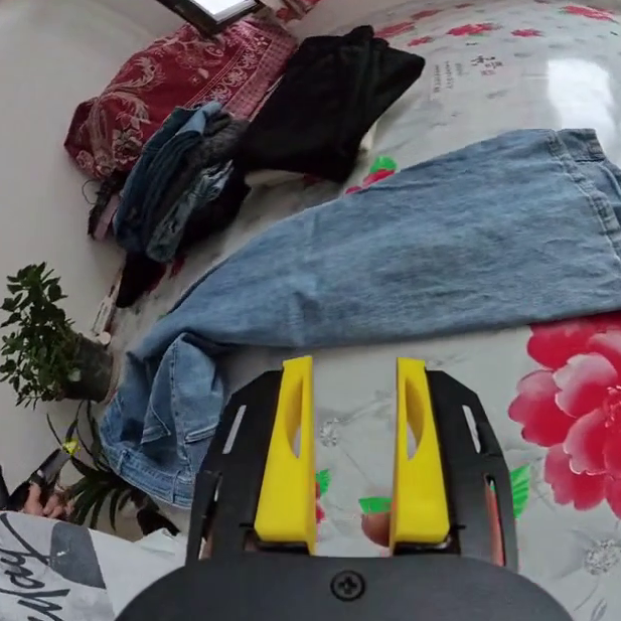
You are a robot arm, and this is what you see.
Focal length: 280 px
farther item, pixel (436, 480) vs pixel (370, 320) ... pixel (370, 320)
pixel (481, 178) z distance from camera (millimetres) ... 297
3D dist pixel (239, 126) to pixel (370, 320) (millimetres) ... 640
pixel (489, 303) vs pixel (442, 484) depth delta (millimetres) ... 187
pixel (239, 126) to pixel (546, 190) depth separation (millimetres) ... 401
pixel (481, 178) to pixel (546, 190) straight line (millimetres) ... 81
